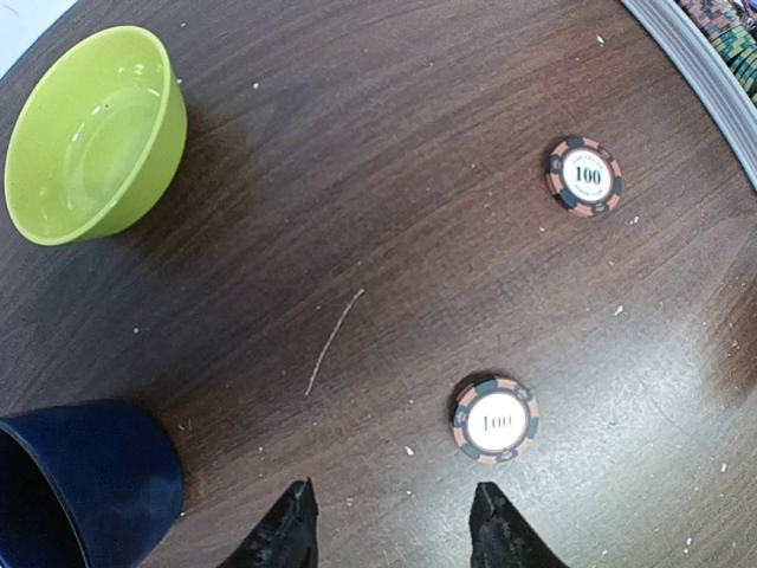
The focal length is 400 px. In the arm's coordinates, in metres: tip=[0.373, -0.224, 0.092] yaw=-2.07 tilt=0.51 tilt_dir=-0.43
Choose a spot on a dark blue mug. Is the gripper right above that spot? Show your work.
Dark blue mug: pixel (83, 488)
Where the gripper would land: (400, 428)
Offset right in the picture ≈ -0.111 m
Offset up in the picture ≈ -0.015 m
Picture right, in the arm's axes = (cos(yaw), sin(yaw)) = (cos(-2.07), sin(-2.07)) = (-0.479, -0.878)
Picture up, in the arm's axes = (-sin(yaw), cos(yaw)) = (0.878, -0.479)
Move = offset right × picture right + offset up × picture up = -0.111 × (-0.479, -0.878) + (-0.015) × (0.878, -0.479) = (0.040, 0.105) m
Target = tip + move = (0.373, -0.224) + (0.040, 0.105) = (0.413, -0.119) m
Distance to move = √(0.040² + 0.105²) = 0.112 m
Lined up (within 0.02 m)? 0.112 ≥ 0.02, so no
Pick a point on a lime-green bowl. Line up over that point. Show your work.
Lime-green bowl: pixel (95, 130)
Where the gripper would land: (400, 428)
Offset right in the picture ≈ -0.174 m
Offset up in the picture ≈ 0.154 m
Picture right, in the arm's axes = (cos(yaw), sin(yaw)) = (cos(-2.07), sin(-2.07)) = (-0.479, -0.878)
Picture up, in the arm's axes = (-sin(yaw), cos(yaw)) = (0.878, -0.479)
Move = offset right × picture right + offset up × picture up = -0.174 × (-0.479, -0.878) + 0.154 × (0.878, -0.479) = (0.219, 0.079) m
Target = tip + move = (0.373, -0.224) + (0.219, 0.079) = (0.592, -0.145) m
Distance to move = √(0.219² + 0.079²) = 0.233 m
Lined up to begin with (within 0.02 m)? 0.233 ≥ 0.02, so no
